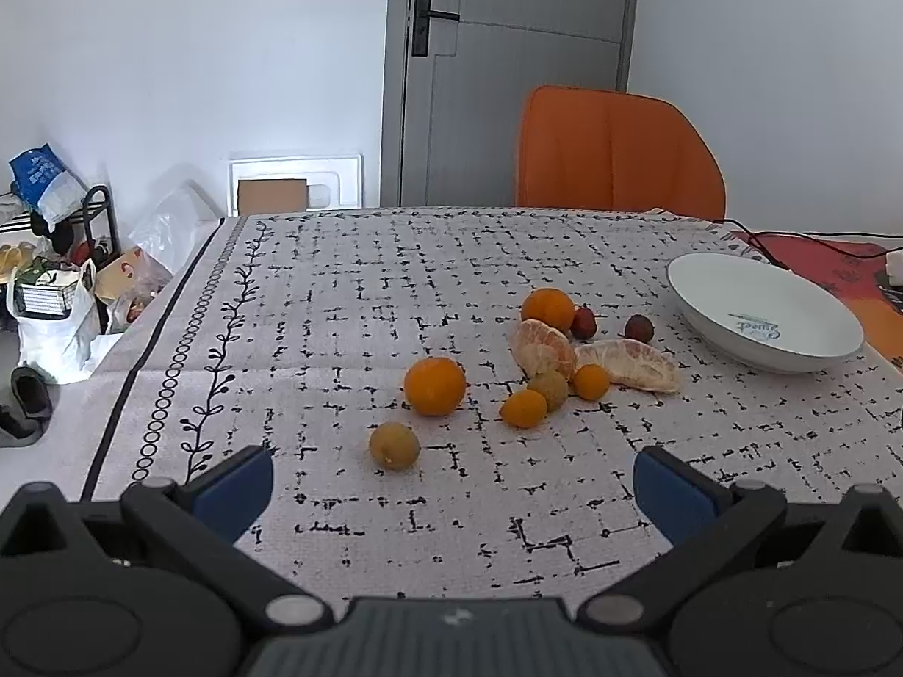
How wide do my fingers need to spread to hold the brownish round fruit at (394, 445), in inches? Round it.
1 inch
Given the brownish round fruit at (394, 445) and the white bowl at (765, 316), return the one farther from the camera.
the white bowl
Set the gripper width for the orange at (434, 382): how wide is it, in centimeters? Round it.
4 centimeters
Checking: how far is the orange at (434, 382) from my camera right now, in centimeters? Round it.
33 centimeters
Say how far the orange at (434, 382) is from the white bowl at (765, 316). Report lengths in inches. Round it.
14 inches
